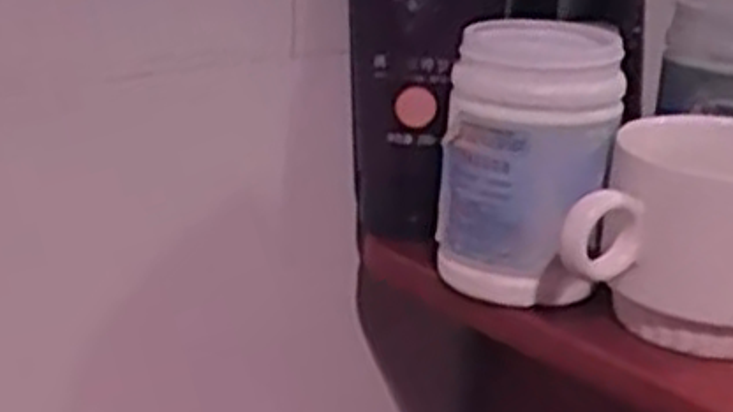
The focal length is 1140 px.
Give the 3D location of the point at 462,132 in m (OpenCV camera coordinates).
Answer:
(0.037, -0.028, 0.442)

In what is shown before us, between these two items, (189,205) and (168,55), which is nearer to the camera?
(168,55)

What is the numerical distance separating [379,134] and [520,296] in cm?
9.8

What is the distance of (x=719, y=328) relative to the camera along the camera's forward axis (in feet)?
1.371

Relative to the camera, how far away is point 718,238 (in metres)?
0.408

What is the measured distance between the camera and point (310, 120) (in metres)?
0.514

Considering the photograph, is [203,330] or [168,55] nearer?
[168,55]

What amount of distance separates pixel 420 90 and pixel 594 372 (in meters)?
0.139

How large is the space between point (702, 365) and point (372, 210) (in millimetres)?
167

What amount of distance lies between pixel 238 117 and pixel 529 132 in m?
0.128

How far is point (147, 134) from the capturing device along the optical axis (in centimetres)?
47.5

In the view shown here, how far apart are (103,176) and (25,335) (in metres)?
0.111

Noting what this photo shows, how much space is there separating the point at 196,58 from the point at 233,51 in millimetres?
18

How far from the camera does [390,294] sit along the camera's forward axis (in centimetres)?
54.0

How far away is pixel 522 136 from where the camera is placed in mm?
429

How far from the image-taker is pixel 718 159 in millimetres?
446

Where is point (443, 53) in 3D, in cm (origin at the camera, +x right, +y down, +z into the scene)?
(3.2, -6.5, 48.6)

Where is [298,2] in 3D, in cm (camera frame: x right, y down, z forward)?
(-2.9, -8.6, 48.2)

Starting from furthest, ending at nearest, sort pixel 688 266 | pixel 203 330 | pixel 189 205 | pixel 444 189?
pixel 203 330 → pixel 189 205 → pixel 444 189 → pixel 688 266

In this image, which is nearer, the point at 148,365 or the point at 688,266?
the point at 688,266

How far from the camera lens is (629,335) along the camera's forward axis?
437 mm

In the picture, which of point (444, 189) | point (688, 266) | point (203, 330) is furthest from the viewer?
point (203, 330)

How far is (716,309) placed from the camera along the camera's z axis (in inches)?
16.38
